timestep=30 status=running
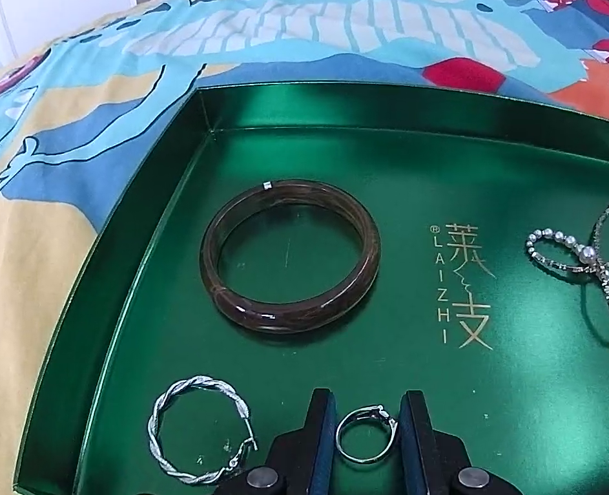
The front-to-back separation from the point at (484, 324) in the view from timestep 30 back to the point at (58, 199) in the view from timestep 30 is 0.08 m.
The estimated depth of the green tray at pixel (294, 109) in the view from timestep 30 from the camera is 0.22 m.
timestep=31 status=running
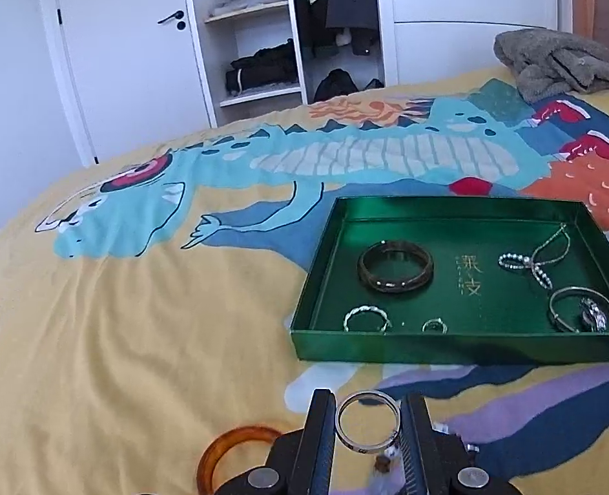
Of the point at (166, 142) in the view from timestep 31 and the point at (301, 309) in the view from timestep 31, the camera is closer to the point at (301, 309) in the view from timestep 31.
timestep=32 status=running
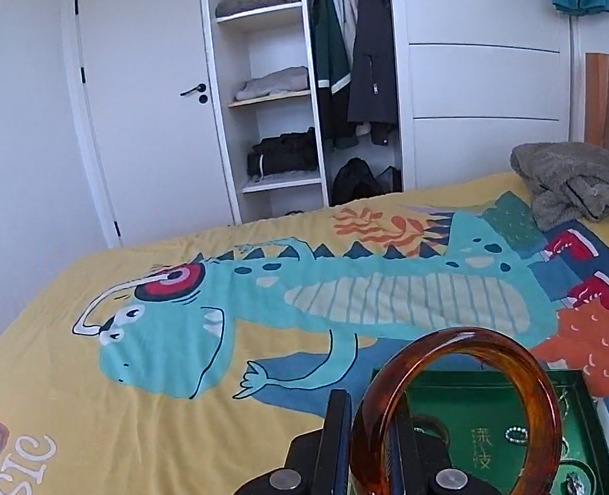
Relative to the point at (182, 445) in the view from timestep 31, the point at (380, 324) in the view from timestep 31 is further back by 0.06 m.
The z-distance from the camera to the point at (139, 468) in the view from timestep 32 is 0.45 m.
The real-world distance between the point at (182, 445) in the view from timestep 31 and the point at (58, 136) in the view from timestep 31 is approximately 2.49 m.
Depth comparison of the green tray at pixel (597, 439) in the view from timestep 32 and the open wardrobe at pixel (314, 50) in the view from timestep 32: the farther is the open wardrobe.
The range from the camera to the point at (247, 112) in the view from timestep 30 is 0.23 m.
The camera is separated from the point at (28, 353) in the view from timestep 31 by 0.39 m.
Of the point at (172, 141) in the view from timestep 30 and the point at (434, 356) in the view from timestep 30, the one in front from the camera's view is the point at (434, 356) in the view from timestep 30.
